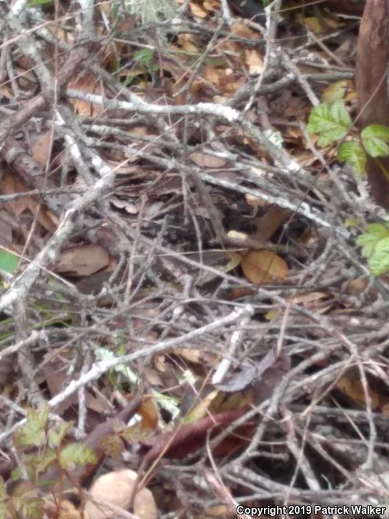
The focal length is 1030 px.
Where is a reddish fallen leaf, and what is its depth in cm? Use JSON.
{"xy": [192, 436], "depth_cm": 67.4}
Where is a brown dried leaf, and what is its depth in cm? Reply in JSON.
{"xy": [83, 260], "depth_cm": 82.1}
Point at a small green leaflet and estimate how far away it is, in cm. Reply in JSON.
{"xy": [329, 122], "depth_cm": 73.3}
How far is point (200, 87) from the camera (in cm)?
95.4
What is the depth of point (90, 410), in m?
0.725
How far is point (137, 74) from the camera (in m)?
0.960
